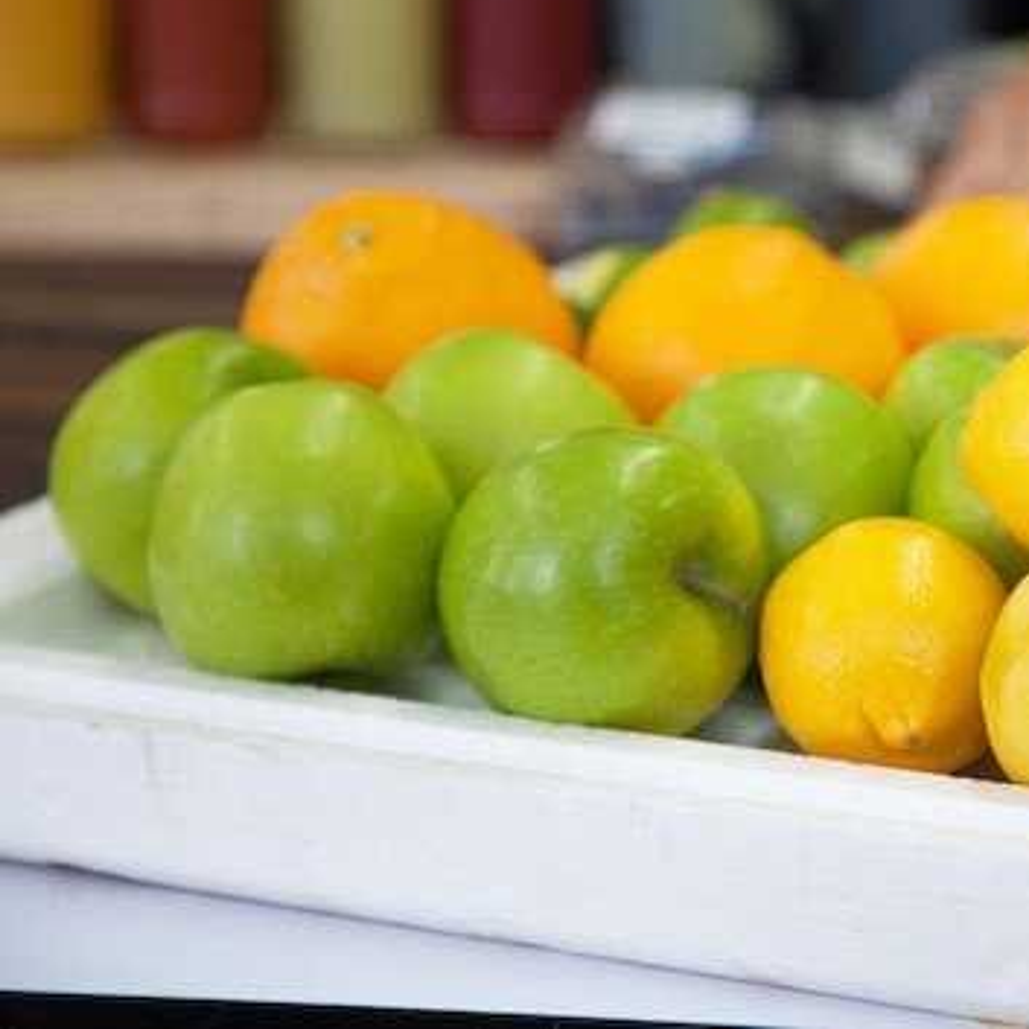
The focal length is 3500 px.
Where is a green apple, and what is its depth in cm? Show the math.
Position in the image: (607, 581)
Opposite edges: (438, 604), (765, 561)
Span in pixels = sqrt((765 - 438)**2 + (604 - 561)**2) = 330 px
True span ~ 7.7 cm
Distance from the camera = focal length * true span / span in pixels = 3500 * 7.7 / 330 = 81.7 cm
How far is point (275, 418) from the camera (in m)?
0.847
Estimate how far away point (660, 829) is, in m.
0.783
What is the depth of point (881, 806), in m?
0.781
